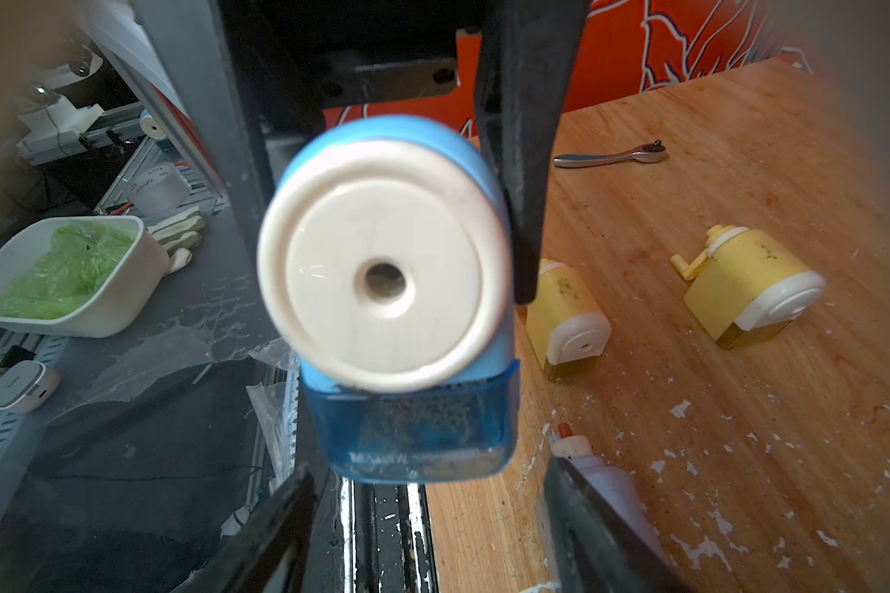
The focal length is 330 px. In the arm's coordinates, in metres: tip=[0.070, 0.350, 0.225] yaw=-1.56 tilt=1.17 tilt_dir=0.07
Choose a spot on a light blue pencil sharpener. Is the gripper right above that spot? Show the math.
Light blue pencil sharpener: at (385, 256)
Where the gripper would land: (474, 549)
Error right in the picture ≈ 0.002 m
Error up in the picture ≈ 0.019 m
Picture right, in the arm's axes = (cos(yaw), sin(yaw)) = (cos(-1.56), sin(-1.56)) = (0.011, -1.000)
Picture up, in the arm's axes = (-sin(yaw), cos(yaw)) = (1.000, 0.011)
Move = error right × picture right + error up × picture up = 0.002 × (0.011, -1.000) + 0.019 × (1.000, 0.011) = (0.019, -0.002) m
Target = tip + move = (0.070, 0.350) + (0.019, -0.002) = (0.089, 0.348) m
Distance to move = √(0.019² + (-0.002)²) = 0.019 m
Lined up (within 0.02 m)? 0.019 < 0.02, so yes
